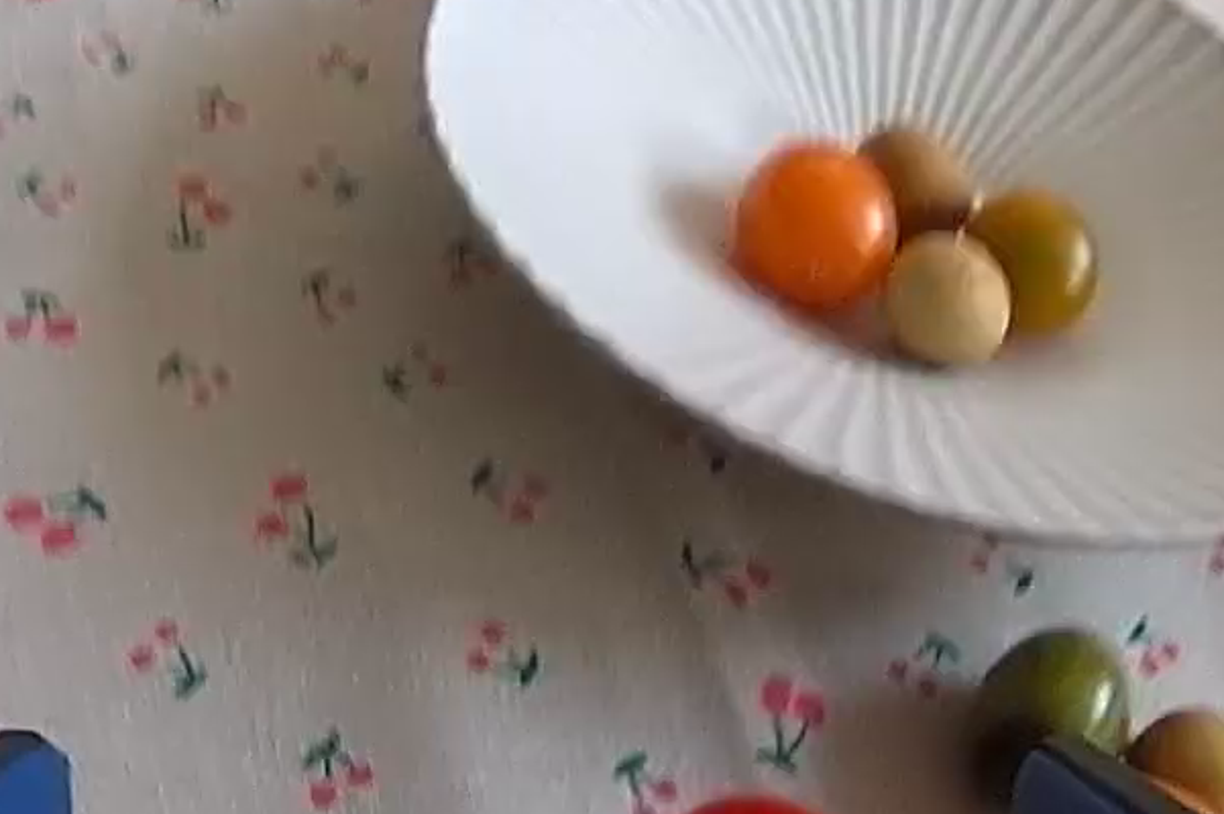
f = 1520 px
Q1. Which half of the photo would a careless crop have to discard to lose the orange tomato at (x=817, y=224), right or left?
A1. right

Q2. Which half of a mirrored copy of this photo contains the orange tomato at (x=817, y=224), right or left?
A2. left

